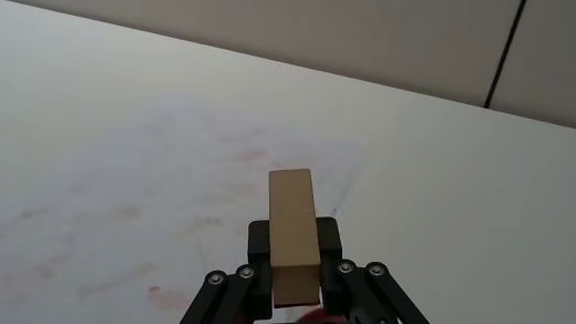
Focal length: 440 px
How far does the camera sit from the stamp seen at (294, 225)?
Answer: Maybe 16.7 centimeters.
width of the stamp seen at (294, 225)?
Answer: Approximately 1.8 centimeters.
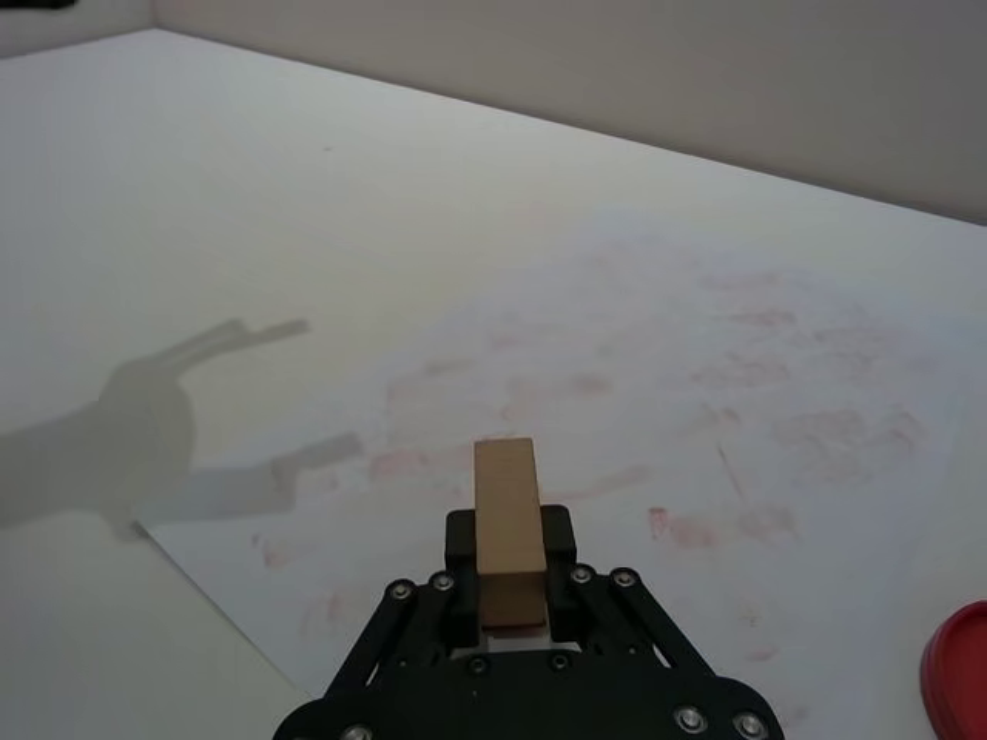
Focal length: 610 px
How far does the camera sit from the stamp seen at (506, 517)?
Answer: Maybe 16.7 centimeters.
